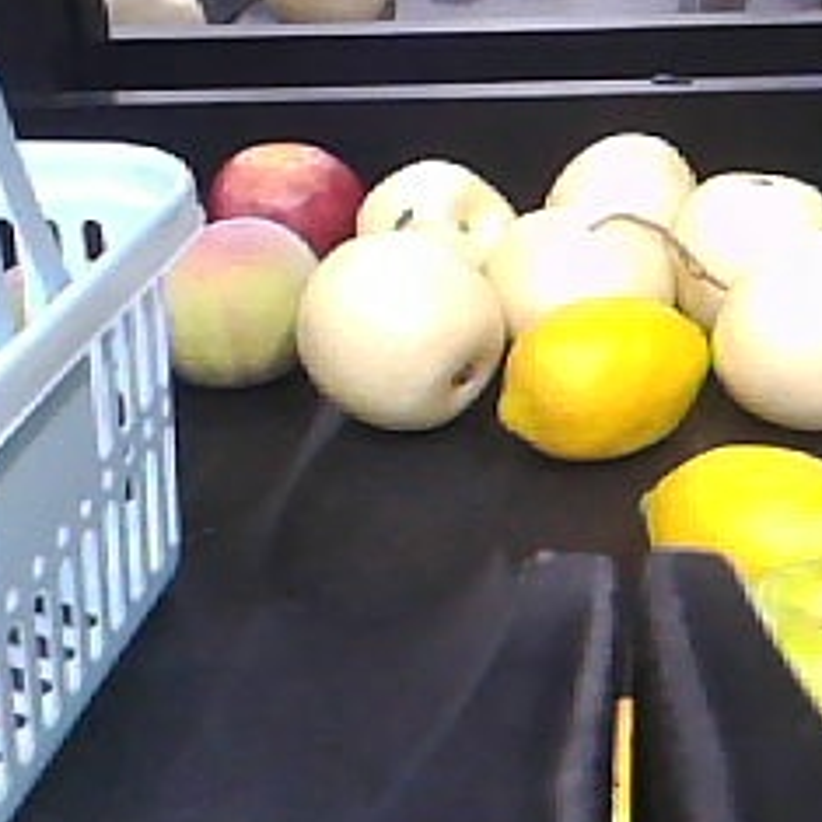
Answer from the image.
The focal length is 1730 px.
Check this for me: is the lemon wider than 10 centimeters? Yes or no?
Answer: no
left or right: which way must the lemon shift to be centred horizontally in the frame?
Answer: left
